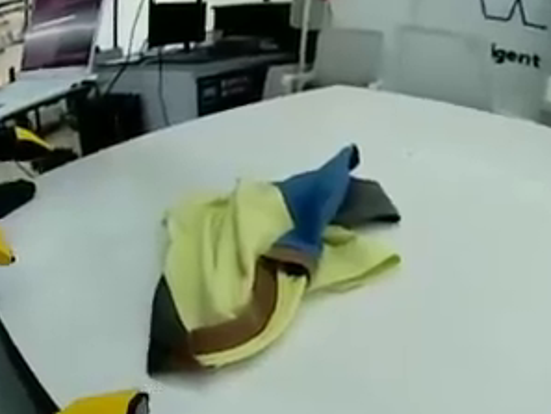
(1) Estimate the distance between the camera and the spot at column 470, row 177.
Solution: Approx. 1.8 ft
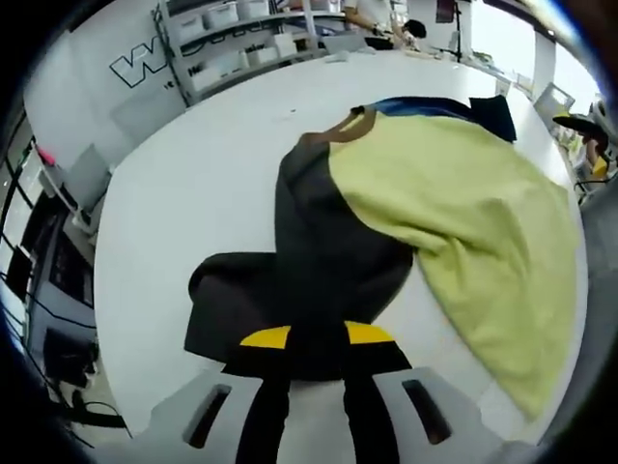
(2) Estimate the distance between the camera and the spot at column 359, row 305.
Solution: Approx. 0.4 ft
